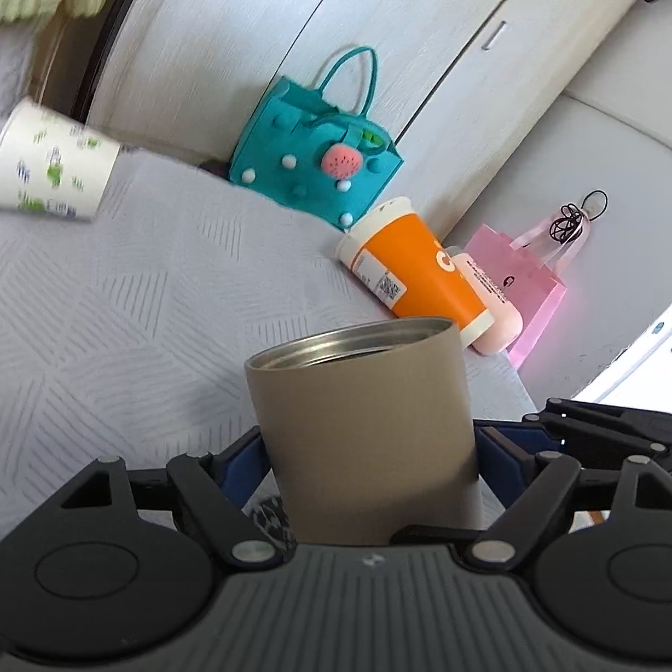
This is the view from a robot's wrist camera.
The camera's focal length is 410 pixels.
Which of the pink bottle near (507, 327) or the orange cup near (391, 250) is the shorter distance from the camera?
The orange cup
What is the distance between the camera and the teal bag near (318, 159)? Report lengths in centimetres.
69.1 cm
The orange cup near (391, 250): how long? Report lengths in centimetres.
13.5 cm
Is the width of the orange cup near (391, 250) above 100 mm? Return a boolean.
False
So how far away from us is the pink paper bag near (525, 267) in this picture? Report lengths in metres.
0.909 m
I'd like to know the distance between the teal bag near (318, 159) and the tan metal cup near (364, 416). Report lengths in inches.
27.0 in
